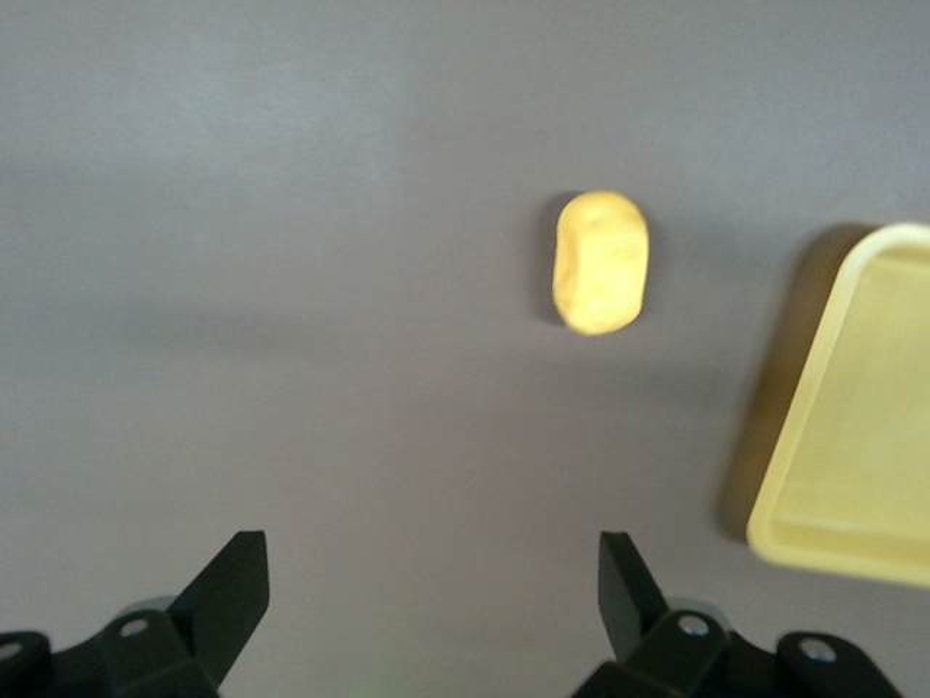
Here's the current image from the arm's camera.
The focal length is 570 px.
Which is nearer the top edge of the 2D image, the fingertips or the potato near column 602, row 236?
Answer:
The potato near column 602, row 236 is nearer the top of the 2D image than the fingertips.
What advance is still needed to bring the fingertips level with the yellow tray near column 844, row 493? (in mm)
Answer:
278 mm from the fingertips.
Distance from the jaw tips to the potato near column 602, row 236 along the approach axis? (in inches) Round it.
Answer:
About 8 in along the axis.
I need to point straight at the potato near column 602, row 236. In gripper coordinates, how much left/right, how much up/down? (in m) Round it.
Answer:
The gripper should go 0.10 m right and 0.12 m up.
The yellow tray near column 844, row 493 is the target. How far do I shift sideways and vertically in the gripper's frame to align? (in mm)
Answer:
It's 311 mm right and 73 mm down.
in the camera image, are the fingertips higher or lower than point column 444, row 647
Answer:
In the camera image, the fingertips appear higher than point column 444, row 647.
